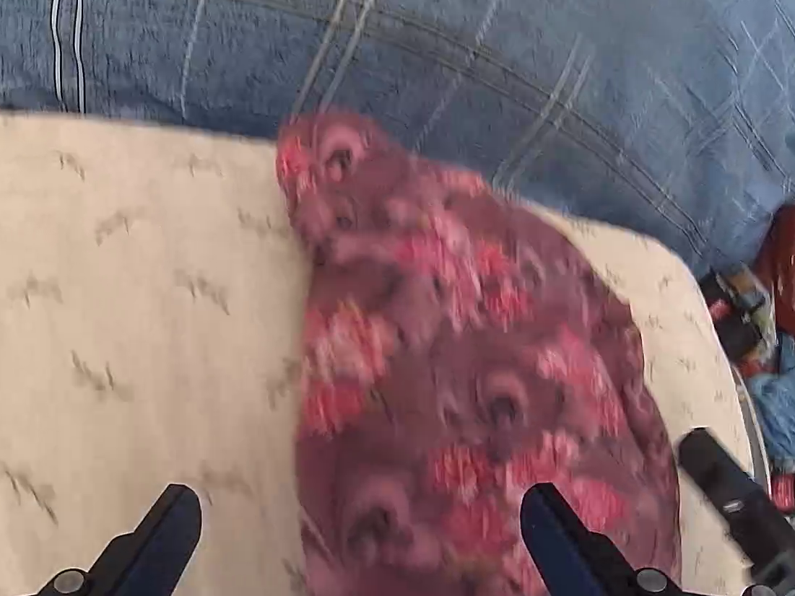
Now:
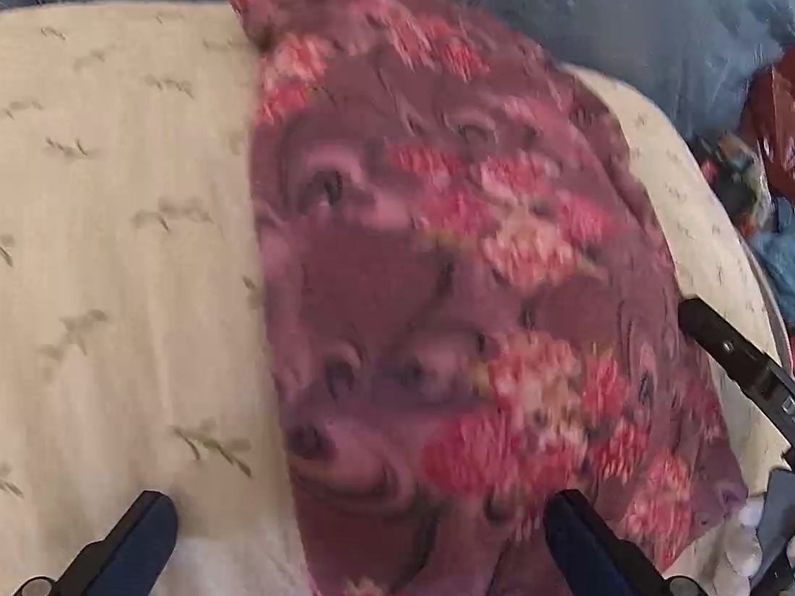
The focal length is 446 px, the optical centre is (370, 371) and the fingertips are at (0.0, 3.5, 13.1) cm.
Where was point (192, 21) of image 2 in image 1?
[229, 179]
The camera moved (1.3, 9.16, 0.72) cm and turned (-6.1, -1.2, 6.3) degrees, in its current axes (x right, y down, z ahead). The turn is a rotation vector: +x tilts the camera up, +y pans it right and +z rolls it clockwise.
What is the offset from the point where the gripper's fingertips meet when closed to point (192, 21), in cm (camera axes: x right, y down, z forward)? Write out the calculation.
In image 1: (229, 179)
Lens distortion: too large to triangulate
Depth by eye ≈ 18.2 cm
Right of the camera ≈ -10.3 cm
Down from the camera ≈ -20.2 cm
From the fingertips = (right, down, depth) - fingertips = (-10.3, -20.2, 18.2) - (0.0, 3.5, 13.1) = (-10.3, -23.7, 5.1) cm
Between the fingers? no
